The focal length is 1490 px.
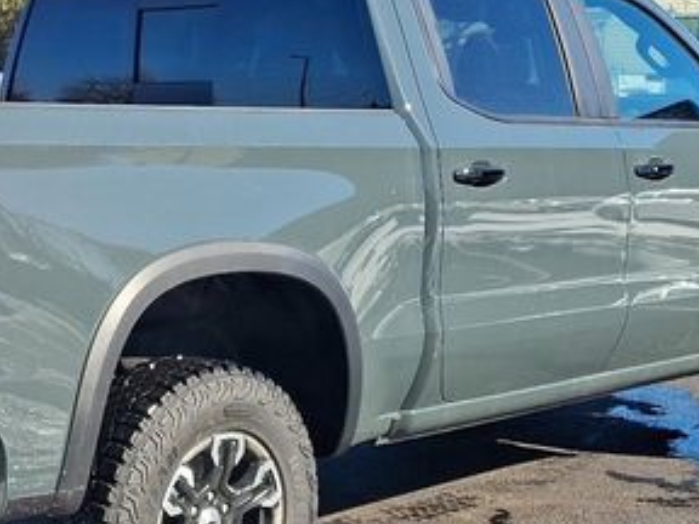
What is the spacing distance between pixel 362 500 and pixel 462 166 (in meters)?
1.79

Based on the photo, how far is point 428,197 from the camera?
181 inches

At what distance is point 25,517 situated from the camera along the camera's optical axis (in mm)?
3583

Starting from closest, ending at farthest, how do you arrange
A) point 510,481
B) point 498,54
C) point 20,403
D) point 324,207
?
point 20,403 → point 324,207 → point 498,54 → point 510,481

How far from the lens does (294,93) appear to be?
4.88 meters

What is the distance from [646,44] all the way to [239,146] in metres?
2.42

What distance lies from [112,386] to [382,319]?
3.03 feet

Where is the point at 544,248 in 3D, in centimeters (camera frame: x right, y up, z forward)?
(64, 4, 504)

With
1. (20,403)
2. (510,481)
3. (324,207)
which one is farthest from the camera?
(510,481)

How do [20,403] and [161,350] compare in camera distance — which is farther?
[161,350]

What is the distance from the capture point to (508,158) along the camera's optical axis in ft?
16.1

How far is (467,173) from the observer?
4735 mm

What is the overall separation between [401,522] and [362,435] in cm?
123

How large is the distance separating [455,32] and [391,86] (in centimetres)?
44

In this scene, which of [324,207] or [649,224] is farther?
[649,224]

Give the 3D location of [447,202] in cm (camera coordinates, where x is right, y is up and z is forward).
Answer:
(30, 18, 467)

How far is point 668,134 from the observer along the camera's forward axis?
5.67 meters

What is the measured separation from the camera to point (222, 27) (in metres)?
5.09

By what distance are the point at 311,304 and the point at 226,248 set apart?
454 millimetres

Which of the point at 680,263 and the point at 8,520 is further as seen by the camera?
the point at 680,263

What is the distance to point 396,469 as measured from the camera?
21.3ft

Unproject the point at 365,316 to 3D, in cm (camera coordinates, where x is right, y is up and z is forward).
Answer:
(4, -16, 441)

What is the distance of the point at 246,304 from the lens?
175 inches
